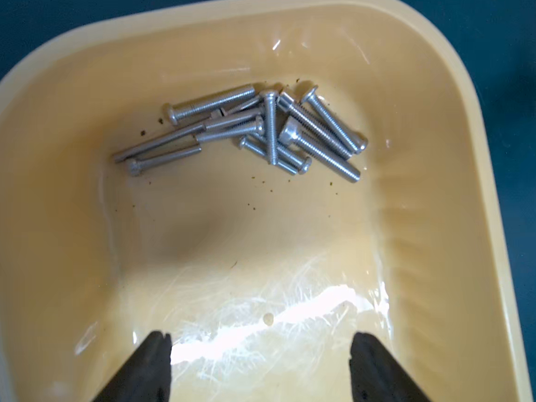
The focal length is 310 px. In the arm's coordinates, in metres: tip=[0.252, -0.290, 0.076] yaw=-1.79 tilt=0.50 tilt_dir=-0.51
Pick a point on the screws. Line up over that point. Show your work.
Screws: pixel (257, 128)
Going straight down, the gripper lands at: (243, 283)
Gap right in the image ≈ 0.005 m
Gap up in the image ≈ 0.072 m
Image right, in the arm's axes = (cos(yaw), sin(yaw)) = (cos(-1.79), sin(-1.79)) = (-0.217, -0.976)
Image up, in the arm's axes = (-sin(yaw), cos(yaw)) = (0.976, -0.217)
Move = gap right · image right + gap up · image up = 0.005 · (-0.217, -0.976) + 0.072 · (0.976, -0.217) = (0.069, -0.021) m
Goal = tip + move = (0.252, -0.290) + (0.069, -0.021) = (0.321, -0.311) m
Length of the move = √(0.069² + (-0.021)²) = 0.072 m
Lined up to begin with (within 0.02 m)? 0.072 ≥ 0.02, so no
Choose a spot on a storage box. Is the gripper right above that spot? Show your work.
Storage box: pixel (28, 203)
Going straight down, the gripper lands at: (243, 283)
Gap right in the image ≈ -0.075 m
Gap up in the image ≈ 0.042 m
Image right, in the arm's axes = (cos(yaw), sin(yaw)) = (cos(-1.79), sin(-1.79)) = (-0.217, -0.976)
Image up, in the arm's axes = (-sin(yaw), cos(yaw)) = (0.976, -0.217)
Move = gap right · image right + gap up · image up = -0.075 · (-0.217, -0.976) + 0.042 · (0.976, -0.217) = (0.057, 0.064) m
Goal = tip + move = (0.252, -0.290) + (0.057, 0.064) = (0.309, -0.226) m
Length of the move = √(0.057² + 0.064²) = 0.086 m
Lined up (within 0.02 m)? 0.086 ≥ 0.02, so no
